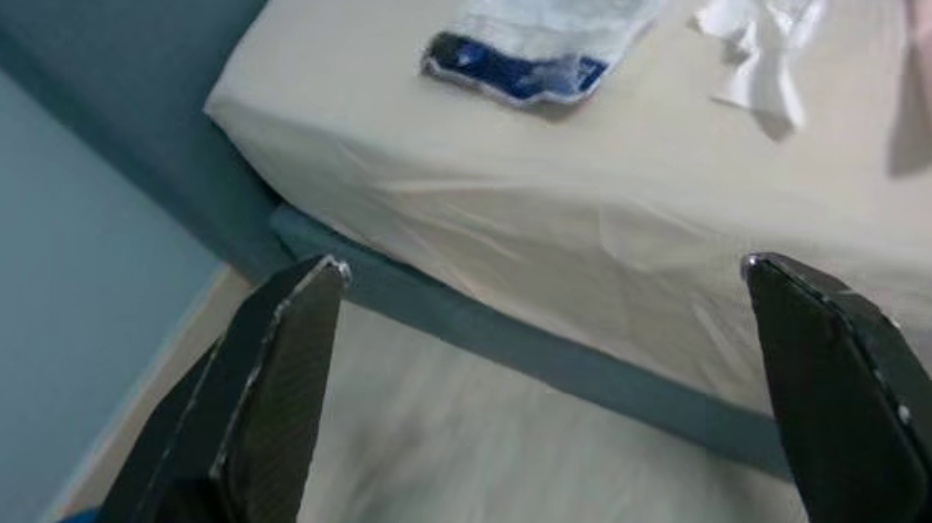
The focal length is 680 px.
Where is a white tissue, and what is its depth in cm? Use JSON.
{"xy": [768, 12], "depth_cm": 47.6}
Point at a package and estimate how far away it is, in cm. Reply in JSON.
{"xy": [554, 17], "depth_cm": 54.0}
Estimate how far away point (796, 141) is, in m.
0.423
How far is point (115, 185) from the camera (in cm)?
73.7
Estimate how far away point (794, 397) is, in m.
0.095
